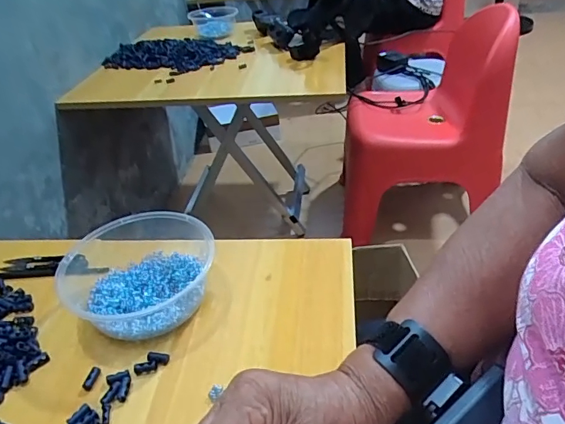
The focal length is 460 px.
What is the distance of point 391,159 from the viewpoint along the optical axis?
3.611 feet

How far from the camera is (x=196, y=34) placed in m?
1.220

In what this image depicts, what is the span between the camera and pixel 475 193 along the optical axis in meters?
1.187

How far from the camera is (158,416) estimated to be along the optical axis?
357 mm

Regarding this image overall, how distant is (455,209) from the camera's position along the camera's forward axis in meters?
1.450

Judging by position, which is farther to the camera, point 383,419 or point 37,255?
point 37,255

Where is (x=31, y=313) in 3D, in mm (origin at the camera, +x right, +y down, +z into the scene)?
(-251, 101, 454)

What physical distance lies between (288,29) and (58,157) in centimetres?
59.2

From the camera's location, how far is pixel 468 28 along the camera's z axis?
109.7cm

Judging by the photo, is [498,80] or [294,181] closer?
[498,80]

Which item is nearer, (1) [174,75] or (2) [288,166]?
(1) [174,75]

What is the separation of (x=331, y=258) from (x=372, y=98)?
2.949 feet

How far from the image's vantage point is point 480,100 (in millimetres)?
1038

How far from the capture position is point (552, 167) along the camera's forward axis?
293 mm

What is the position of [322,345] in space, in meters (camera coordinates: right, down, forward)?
(0.034, 0.115, 0.392)

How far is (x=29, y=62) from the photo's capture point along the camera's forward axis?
2.812 ft

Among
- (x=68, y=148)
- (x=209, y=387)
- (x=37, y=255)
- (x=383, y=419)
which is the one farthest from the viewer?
(x=68, y=148)

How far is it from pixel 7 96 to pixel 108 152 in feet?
0.995

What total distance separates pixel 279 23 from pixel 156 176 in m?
0.640

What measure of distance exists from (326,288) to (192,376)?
0.501 feet

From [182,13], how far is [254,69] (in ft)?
2.221

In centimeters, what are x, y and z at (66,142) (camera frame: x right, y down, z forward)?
(-44.7, -14.4, 94.3)

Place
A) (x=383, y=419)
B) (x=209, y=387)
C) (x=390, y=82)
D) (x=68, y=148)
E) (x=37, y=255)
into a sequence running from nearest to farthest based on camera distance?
1. (x=383, y=419)
2. (x=209, y=387)
3. (x=37, y=255)
4. (x=68, y=148)
5. (x=390, y=82)
